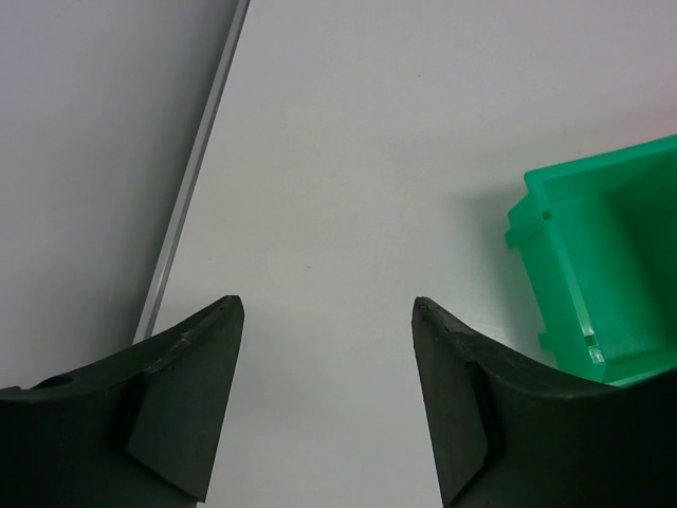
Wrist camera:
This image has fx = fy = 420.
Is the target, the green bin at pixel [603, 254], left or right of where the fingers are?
right
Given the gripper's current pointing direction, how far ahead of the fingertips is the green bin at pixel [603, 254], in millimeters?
145 mm
